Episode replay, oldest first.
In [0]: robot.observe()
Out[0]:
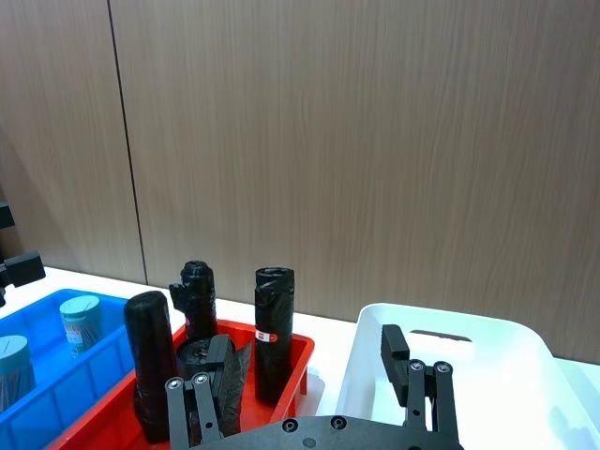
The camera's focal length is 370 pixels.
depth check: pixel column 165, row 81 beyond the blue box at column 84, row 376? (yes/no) Yes
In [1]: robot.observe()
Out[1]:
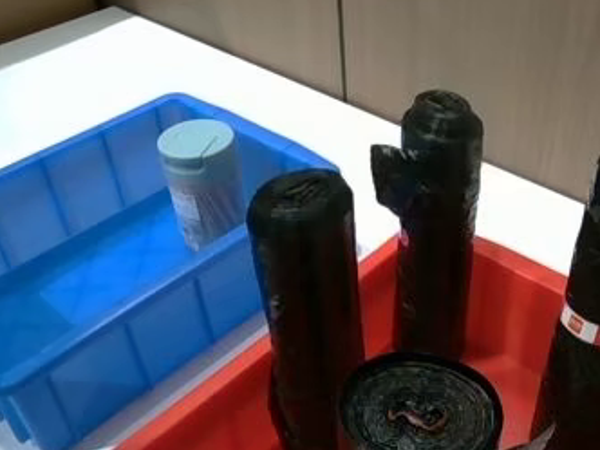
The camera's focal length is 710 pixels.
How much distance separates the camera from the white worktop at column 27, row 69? 77.4 cm
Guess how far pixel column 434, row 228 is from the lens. 34.8 cm
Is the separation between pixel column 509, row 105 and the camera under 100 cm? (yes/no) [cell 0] Yes
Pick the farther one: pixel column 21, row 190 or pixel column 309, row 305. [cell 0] Pixel column 21, row 190
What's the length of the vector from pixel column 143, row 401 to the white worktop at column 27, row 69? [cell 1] 48.3 cm
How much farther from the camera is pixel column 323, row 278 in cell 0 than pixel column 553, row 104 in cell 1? 11.2 cm
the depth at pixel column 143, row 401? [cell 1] 41.2 cm
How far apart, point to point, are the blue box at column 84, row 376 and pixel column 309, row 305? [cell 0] 35.0 cm
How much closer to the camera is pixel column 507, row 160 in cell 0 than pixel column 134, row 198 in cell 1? 8.2 cm
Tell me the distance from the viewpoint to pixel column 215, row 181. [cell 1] 47.4 cm
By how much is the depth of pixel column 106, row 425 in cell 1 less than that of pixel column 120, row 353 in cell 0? 7.8 cm
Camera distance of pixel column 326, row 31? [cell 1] 65.1 cm
